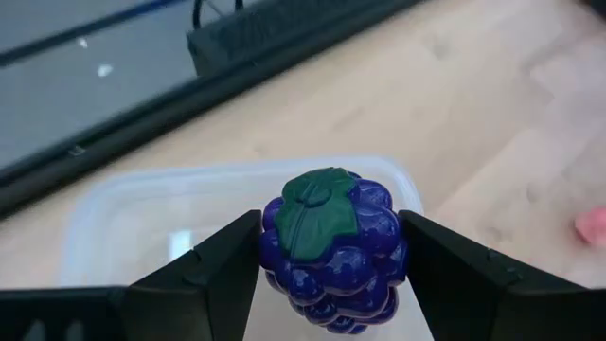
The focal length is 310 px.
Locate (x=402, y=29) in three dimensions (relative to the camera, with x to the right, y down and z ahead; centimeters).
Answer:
(9.4, -13.8, 29.3)

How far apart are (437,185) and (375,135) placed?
60 mm

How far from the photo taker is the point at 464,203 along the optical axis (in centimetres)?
22.9

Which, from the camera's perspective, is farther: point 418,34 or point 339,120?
point 418,34

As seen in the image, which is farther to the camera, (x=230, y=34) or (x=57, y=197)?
(x=230, y=34)

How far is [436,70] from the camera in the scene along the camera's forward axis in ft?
0.92

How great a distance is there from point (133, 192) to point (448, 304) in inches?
5.90

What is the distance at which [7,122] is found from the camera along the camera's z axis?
106.0 centimetres

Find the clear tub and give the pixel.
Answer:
[142,213]

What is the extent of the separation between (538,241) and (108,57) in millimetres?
1496

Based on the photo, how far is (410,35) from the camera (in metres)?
0.29

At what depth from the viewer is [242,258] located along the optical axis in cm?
8.0

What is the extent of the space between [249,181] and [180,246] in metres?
0.06

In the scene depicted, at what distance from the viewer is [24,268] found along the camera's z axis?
174mm

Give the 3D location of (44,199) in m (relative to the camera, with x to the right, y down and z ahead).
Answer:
(-0.162, 0.016, 0.188)

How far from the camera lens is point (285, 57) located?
0.24 m

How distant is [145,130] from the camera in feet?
0.65

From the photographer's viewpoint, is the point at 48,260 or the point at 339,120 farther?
the point at 339,120
